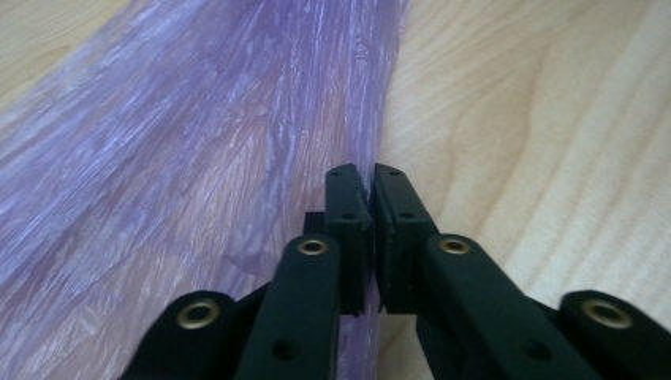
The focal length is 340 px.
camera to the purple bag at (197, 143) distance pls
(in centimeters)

Depth: 11.3 centimeters.

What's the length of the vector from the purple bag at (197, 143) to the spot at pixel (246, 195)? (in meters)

approx 0.027 meters

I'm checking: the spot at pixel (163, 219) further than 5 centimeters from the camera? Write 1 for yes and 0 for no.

1

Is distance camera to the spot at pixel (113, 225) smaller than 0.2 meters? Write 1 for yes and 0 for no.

1

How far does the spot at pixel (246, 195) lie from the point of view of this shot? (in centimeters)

Maybe 10.3 centimeters.

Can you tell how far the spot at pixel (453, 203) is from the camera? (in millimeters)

The camera is 112 millimeters from the spot at pixel (453, 203).

